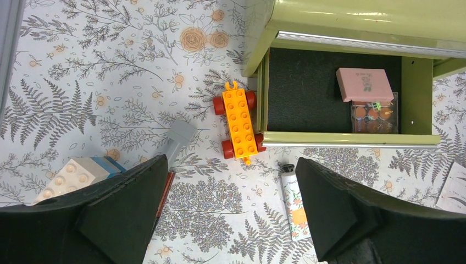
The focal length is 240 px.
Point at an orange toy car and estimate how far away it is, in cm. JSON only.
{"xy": [233, 104], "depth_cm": 33.0}
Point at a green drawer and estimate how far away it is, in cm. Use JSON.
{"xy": [415, 137], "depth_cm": 30.9}
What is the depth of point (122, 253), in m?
0.092
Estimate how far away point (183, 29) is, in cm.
36.0
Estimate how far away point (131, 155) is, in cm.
33.9
